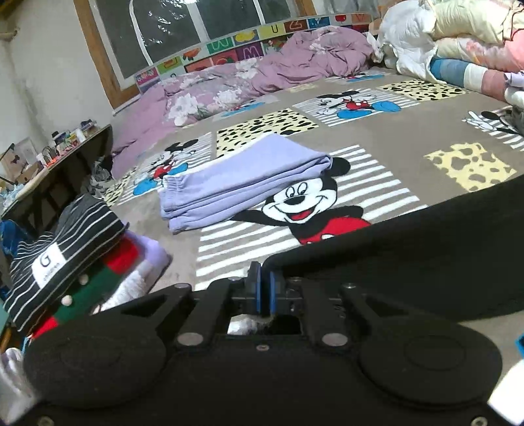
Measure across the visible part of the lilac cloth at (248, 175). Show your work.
Real size ≈ 28.1 cm
Edges: (160, 212), (312, 150)
Size in the image = √((312 - 160)² + (212 - 150)²) = 164 px
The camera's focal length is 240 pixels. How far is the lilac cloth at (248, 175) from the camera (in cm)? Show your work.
Depth = focal length × real size / size in the image = 240 × 28.1 / 164 = 41.1 cm
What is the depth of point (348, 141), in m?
0.458
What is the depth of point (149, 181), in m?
0.645
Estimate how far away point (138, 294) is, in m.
0.271
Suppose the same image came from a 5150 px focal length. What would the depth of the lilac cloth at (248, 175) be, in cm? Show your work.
Depth = focal length × real size / size in the image = 5150 × 28.1 / 164 = 882.4 cm
